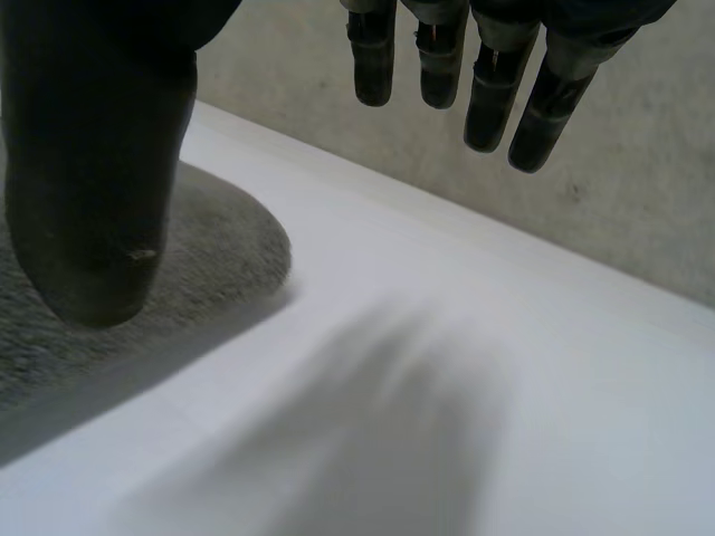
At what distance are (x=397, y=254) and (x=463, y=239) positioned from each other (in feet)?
0.422

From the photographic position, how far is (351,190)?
54.6cm

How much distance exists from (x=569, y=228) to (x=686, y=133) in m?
0.164

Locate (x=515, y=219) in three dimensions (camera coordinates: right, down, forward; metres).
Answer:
(0.229, -0.064, 0.621)

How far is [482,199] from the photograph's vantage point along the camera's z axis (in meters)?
0.638

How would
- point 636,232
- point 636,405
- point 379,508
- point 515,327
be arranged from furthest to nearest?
1. point 636,232
2. point 515,327
3. point 636,405
4. point 379,508

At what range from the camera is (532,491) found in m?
0.186

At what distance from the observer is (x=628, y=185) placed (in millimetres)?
543

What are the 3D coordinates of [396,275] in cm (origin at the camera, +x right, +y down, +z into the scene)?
(3.4, 0.9, 35.0)

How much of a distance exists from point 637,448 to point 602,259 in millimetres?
405

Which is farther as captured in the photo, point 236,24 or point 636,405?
point 236,24

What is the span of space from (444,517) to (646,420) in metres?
0.162

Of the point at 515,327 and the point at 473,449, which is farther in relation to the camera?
the point at 515,327

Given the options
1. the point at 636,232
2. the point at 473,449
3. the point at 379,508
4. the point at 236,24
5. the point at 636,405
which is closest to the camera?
the point at 379,508

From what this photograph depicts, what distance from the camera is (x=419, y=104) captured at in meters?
0.650

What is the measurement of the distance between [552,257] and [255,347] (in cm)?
41.9

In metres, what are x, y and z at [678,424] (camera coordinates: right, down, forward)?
(0.195, 0.096, 0.261)

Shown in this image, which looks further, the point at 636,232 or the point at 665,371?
the point at 636,232

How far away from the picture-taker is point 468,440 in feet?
0.682

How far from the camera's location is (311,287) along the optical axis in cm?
29.6

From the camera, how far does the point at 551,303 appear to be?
38.8 centimetres

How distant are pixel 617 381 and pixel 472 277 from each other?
138 mm

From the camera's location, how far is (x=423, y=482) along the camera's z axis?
18.2 centimetres
